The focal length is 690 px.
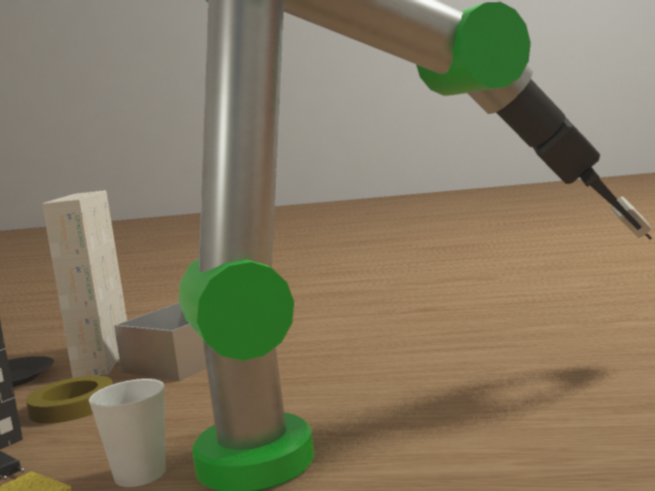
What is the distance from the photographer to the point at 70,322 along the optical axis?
43.62 inches

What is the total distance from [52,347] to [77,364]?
245 millimetres

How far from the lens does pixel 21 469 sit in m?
0.790

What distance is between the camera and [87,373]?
3.682 ft

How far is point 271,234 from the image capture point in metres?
0.713

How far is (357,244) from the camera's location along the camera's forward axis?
2130 millimetres

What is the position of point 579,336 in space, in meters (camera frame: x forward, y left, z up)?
(1.048, -0.384, -0.139)

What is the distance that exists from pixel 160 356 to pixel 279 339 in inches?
17.09

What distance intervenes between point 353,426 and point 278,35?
1.476 ft

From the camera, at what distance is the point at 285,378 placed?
1.014m

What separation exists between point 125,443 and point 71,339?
0.438 m

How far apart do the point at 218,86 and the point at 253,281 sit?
0.191 metres

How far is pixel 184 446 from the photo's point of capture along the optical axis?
82.2 centimetres

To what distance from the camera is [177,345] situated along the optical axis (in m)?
1.051

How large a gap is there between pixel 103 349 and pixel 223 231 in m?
0.536

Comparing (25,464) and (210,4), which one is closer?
(210,4)

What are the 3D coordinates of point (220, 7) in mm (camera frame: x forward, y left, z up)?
(667, 102, 228)

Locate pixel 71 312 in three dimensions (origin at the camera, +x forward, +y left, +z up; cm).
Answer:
(110.5, 40.2, -10.5)

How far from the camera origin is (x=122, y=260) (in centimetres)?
231.6
